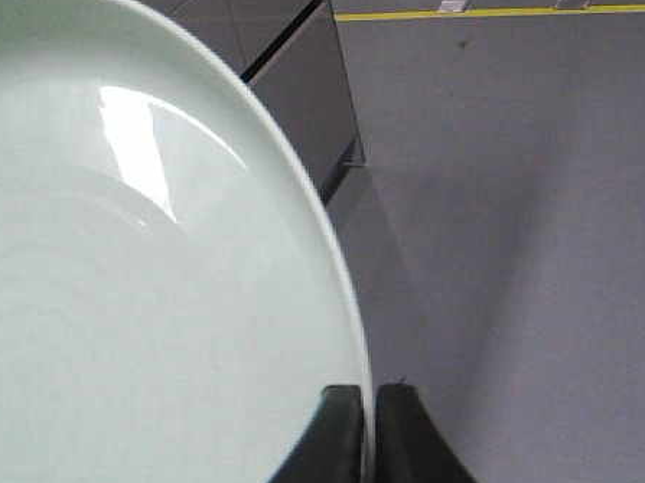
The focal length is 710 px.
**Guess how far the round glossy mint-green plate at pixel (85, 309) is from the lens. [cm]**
In camera coordinates, the round glossy mint-green plate at pixel (85, 309) has a depth of 16.1cm.

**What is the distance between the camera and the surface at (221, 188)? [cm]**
The surface at (221, 188) is at a depth of 15.4cm.

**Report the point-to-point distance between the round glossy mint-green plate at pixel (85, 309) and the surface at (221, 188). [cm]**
Between the round glossy mint-green plate at pixel (85, 309) and the surface at (221, 188), the distance is 4.1cm.

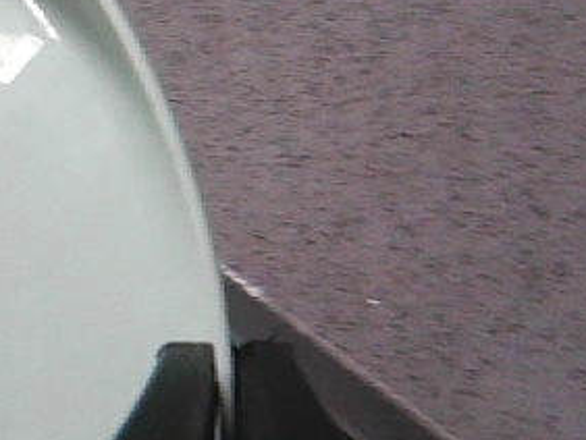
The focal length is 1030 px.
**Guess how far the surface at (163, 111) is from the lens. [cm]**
In camera coordinates, the surface at (163, 111) has a depth of 13.7cm.

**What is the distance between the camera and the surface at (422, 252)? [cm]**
The surface at (422, 252) is at a depth of 35.7cm.

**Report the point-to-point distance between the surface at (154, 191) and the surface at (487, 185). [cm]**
Between the surface at (154, 191) and the surface at (487, 185), the distance is 25.2cm.

